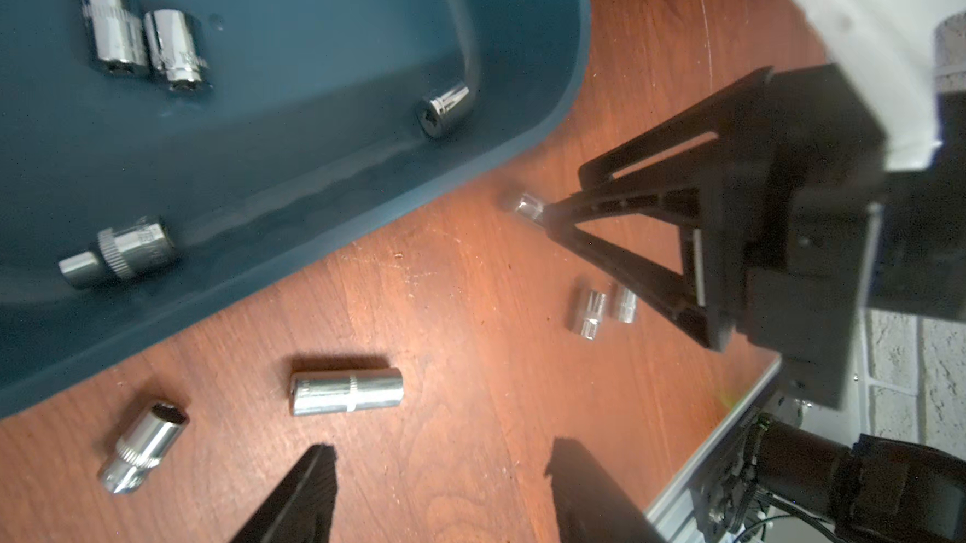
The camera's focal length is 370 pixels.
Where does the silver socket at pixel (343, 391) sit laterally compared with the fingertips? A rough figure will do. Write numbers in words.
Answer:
five centimetres to the left
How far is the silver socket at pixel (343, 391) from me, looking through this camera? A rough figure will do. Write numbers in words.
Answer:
sixteen centimetres
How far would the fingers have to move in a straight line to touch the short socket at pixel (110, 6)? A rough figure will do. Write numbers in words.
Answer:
sixteen centimetres
